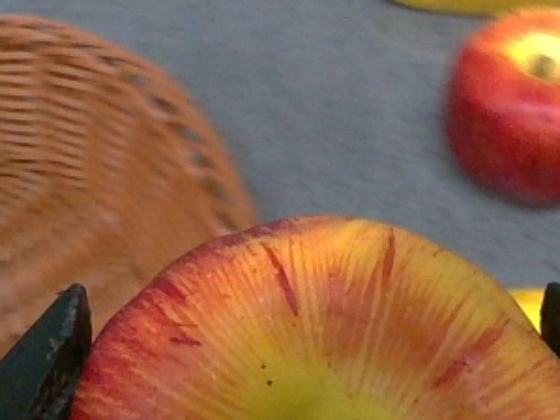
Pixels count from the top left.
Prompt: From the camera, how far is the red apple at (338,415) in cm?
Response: Around 7.9 cm.

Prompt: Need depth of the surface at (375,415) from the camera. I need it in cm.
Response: Around 7.9 cm.

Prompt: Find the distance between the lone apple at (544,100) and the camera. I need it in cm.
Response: Around 26.0 cm.

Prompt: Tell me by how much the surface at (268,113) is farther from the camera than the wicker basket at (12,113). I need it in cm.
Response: Around 4.9 cm.

